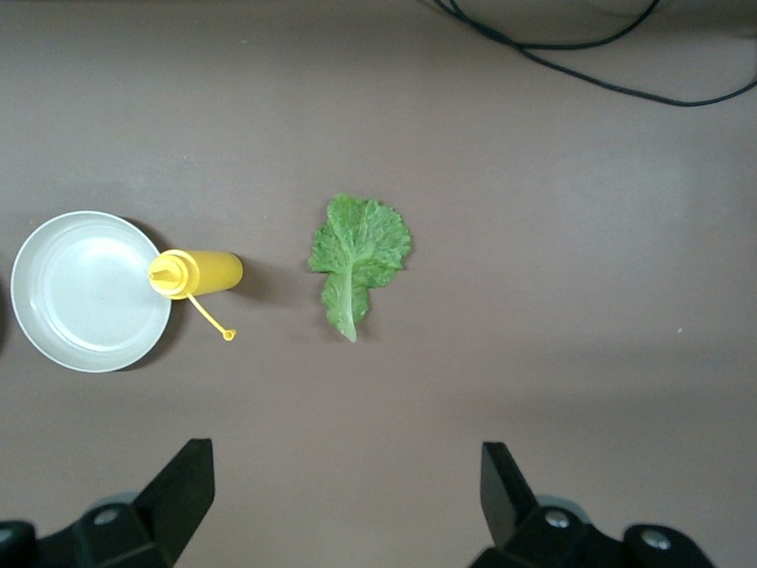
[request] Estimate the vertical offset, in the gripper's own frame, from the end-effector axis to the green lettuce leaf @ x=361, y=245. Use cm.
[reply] up by 6 centimetres
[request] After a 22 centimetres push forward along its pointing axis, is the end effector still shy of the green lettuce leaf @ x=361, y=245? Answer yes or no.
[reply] yes
